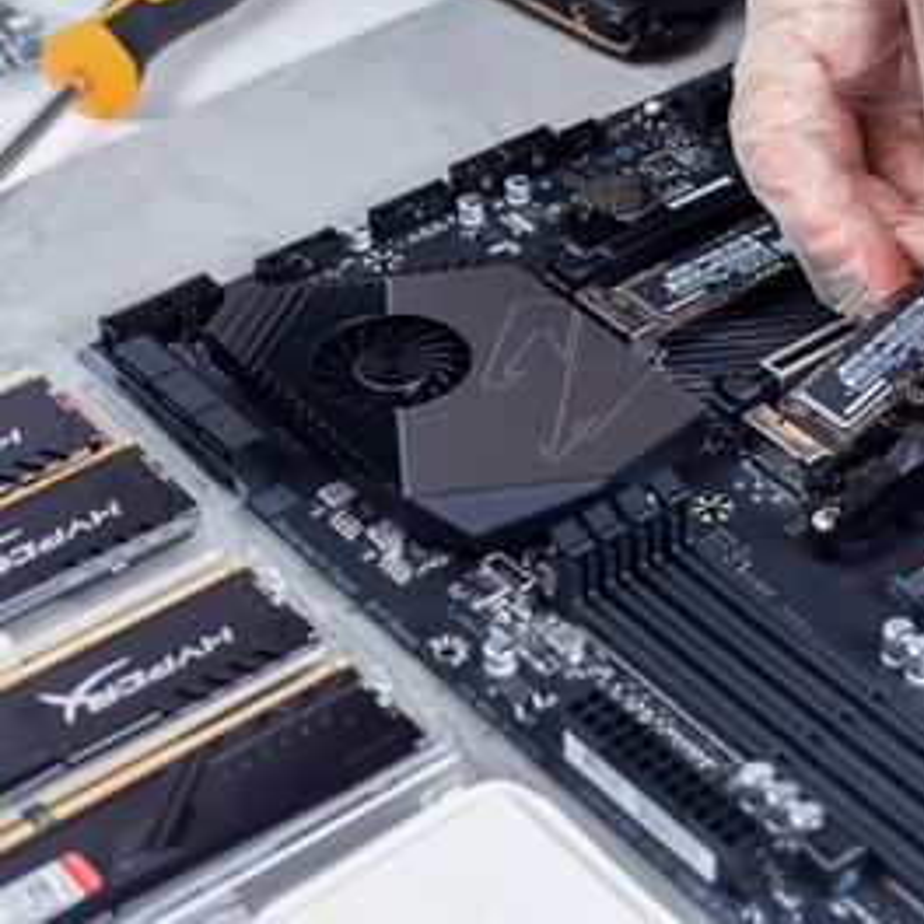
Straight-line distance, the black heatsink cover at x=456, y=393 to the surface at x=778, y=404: 6.4 centimetres.
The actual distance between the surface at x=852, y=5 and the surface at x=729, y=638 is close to 16.9 centimetres.
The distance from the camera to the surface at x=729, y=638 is 68.1 centimetres.
